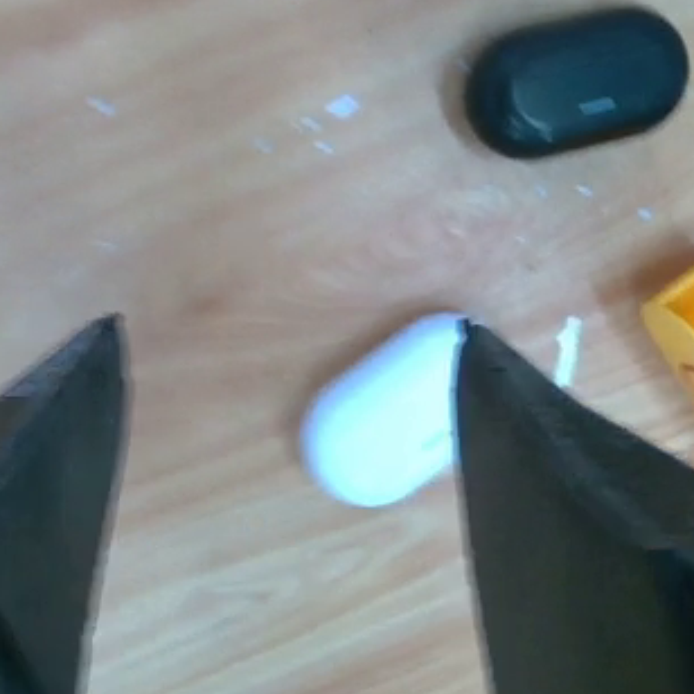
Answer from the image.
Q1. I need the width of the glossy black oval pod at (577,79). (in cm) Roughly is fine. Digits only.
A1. 4

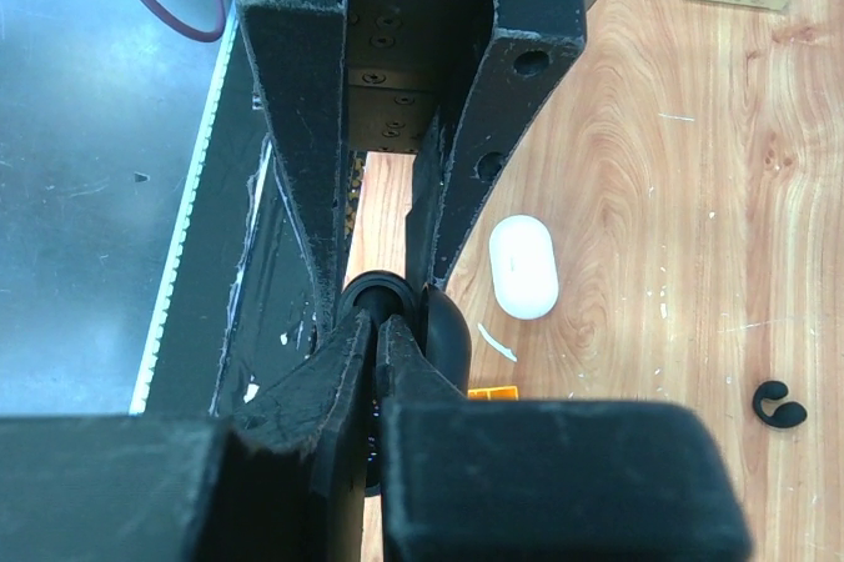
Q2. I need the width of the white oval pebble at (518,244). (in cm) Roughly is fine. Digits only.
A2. 4

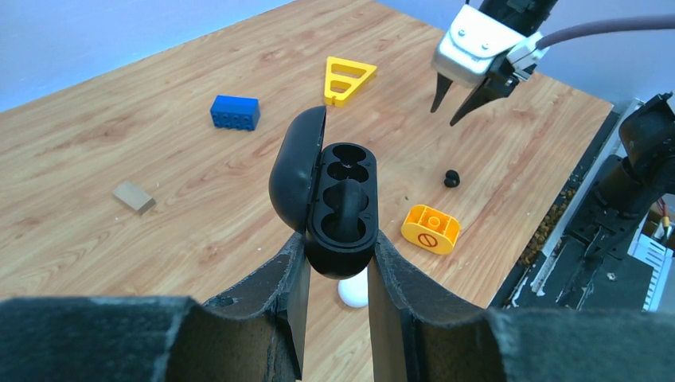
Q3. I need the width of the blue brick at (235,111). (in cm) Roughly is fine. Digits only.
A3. 5

